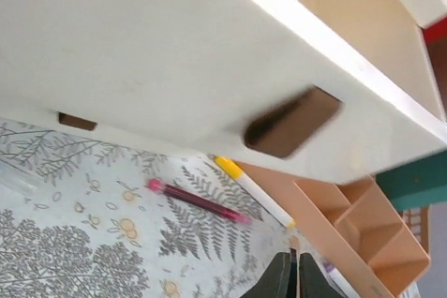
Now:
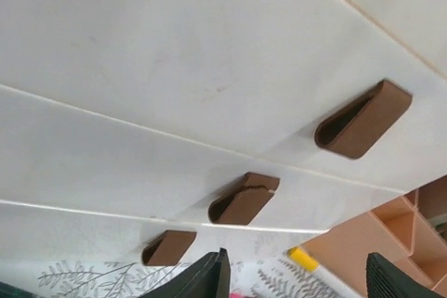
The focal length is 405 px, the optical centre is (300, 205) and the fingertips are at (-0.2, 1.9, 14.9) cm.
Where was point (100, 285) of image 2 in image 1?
[13, 142]
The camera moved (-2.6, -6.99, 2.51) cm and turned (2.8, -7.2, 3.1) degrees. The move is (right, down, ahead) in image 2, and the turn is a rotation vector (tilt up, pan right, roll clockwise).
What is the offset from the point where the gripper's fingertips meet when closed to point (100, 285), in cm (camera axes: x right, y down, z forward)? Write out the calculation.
Match in image 1: (13, 142)
Lens distortion: small
Without the rotation = (13, 142) rotated by (-2.8, 7.2, -3.1) degrees = (83, 179)
Shift in y = 179 - 285 = -106 px
Pixels from centre = 179 - 205 = -26 px
Depth = (focal length * move down - pixels from centre * move ahead) / shift = (405 * (-6.99) - (-26) * 2.51) / (-106) = (-2830.95 - (-65.26)) / (-106) = -2765.69 / (-106) = 26.1 cm
Right of the camera: about -13.1 cm
Down from the camera: about 5.2 cm
From the fingertips = (right, down, depth) - fingertips = (-13.1, 5.2, 26.1) - (-0.2, 1.9, 14.9) = (-12.9, 3.3, 11.2) cm
Would the fingertips close on that exact spot? no
